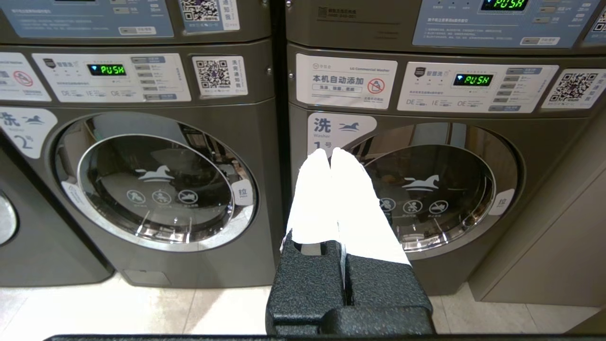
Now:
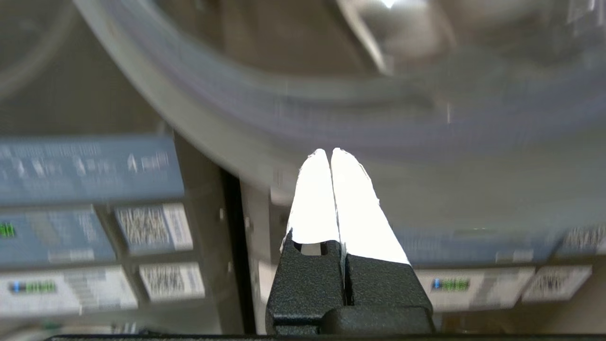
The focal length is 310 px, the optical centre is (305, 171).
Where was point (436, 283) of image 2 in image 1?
[459, 77]
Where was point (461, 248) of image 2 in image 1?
[487, 25]
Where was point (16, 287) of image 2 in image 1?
[93, 66]
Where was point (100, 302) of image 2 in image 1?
[160, 91]
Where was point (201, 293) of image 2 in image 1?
[244, 91]
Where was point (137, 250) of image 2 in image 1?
[191, 28]
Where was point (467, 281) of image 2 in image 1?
[489, 76]
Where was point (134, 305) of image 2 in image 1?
[188, 97]
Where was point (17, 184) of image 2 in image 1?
out of view
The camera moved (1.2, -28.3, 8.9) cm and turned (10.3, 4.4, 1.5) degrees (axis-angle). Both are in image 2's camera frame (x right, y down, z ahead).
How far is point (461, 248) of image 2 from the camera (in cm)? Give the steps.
Same point in image 1: (487, 25)
Lens distortion: small
Corrected for the turn = (487, 25) rotated by (-10.3, -4.4, -1.5) degrees = (443, 89)
Shift in y = 89 − 248 = -159 px
Pixels from centre = 89 − 171 = -82 px
Depth = (focal length × move down − pixels from centre × move ahead) / shift = (310 × (-28.3) − (-82) × 8.9) / (-159) = (-8773 − (-729.8)) / (-159) = -8043.2 / (-159) = 50.6 cm
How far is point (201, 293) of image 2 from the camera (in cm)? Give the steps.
Same point in image 1: (244, 91)
Lens distortion: small
Corrected for the turn = (244, 91) rotated by (-10.3, -4.4, -1.5) degrees = (220, 149)
Shift in y = 149 − 293 = -144 px
Pixels from centre = 149 − 171 = -22 px
Depth = (focal length × move down − pixels from centre × move ahead) / shift = (310 × (-28.3) − (-22) × 8.9) / (-144) = (-8773 − (-195.8)) / (-144) = -8577.2 / (-144) = 59.6 cm
